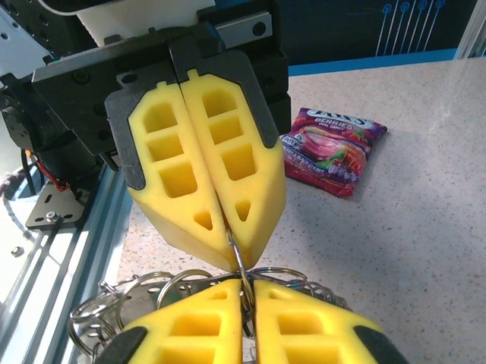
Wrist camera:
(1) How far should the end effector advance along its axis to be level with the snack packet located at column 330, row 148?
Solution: That'd be 30.0 cm.
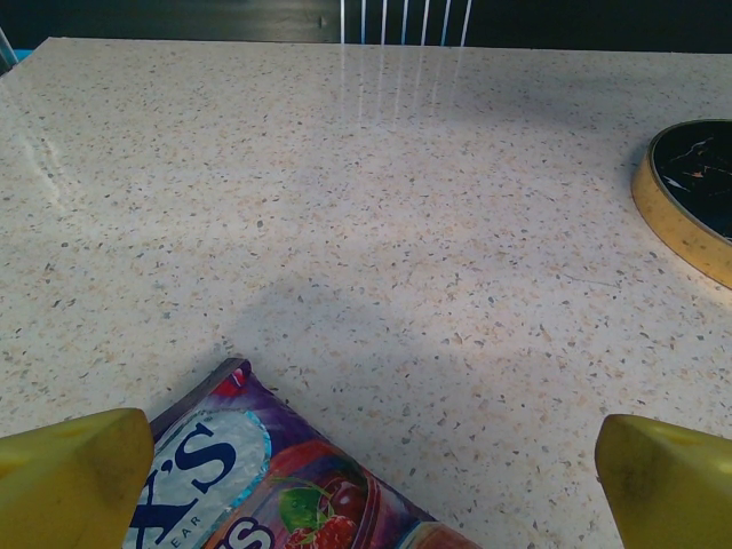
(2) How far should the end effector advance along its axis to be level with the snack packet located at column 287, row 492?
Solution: That'd be 1.5 cm.
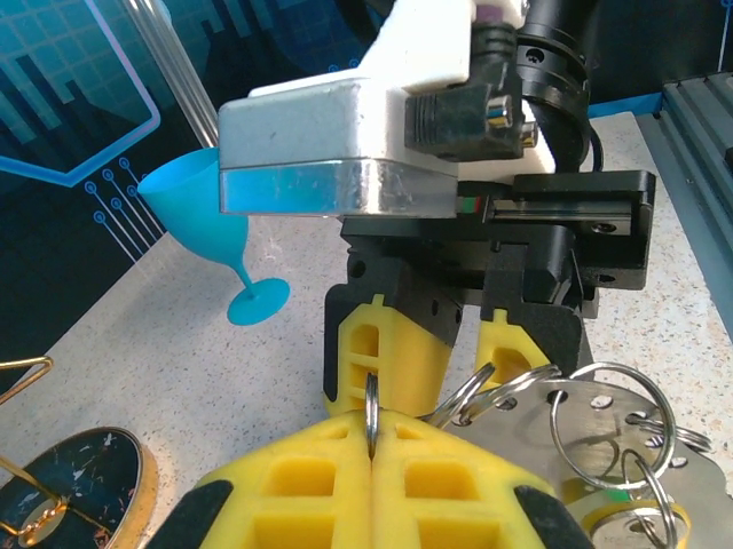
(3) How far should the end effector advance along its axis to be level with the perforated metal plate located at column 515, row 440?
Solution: That'd be 1.6 cm.
